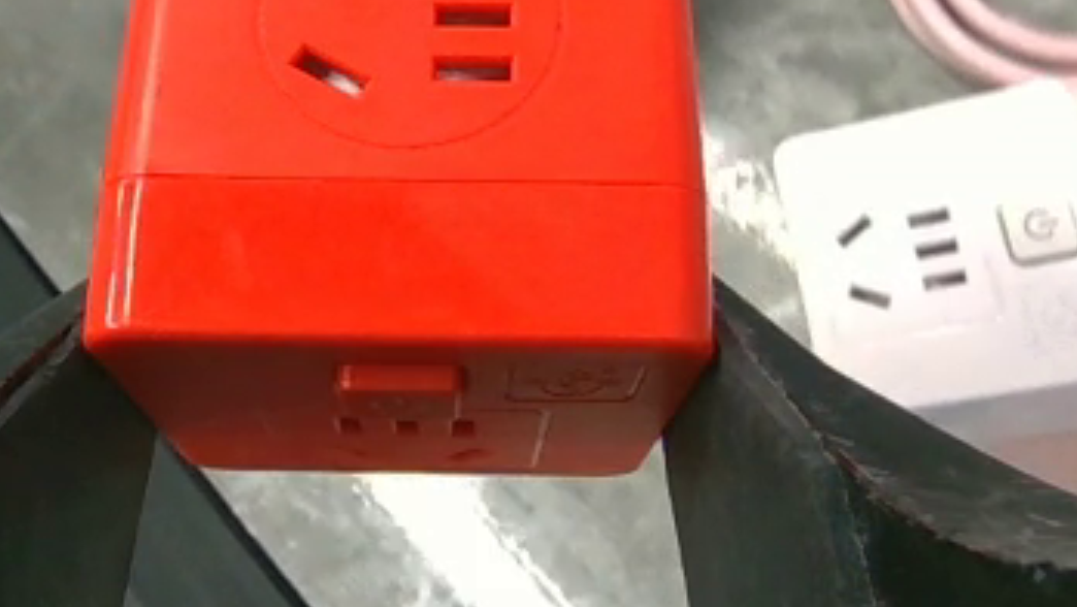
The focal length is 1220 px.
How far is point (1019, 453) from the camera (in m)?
0.268
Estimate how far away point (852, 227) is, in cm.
24.2
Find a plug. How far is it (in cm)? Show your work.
Pixel: (403, 218)
Edge pixels: (109, 153), (697, 153)
Span in the image = 697 - 109 = 588 px
Physical span ≈ 5.7 cm
Distance from the camera = focal length * physical span / span in the image = 1220 * 5.7 / 588 = 11.8 cm
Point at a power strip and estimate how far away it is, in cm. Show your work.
Pixel: (967, 283)
Edge pixels: (929, 106), (1003, 438)
Span in the image = sqrt((1003 - 929)^2 + (438 - 106)^2) = 340 px
Physical span ≈ 6.7 cm
Distance from the camera = focal length * physical span / span in the image = 1220 * 6.7 / 340 = 24.0 cm
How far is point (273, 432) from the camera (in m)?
0.136
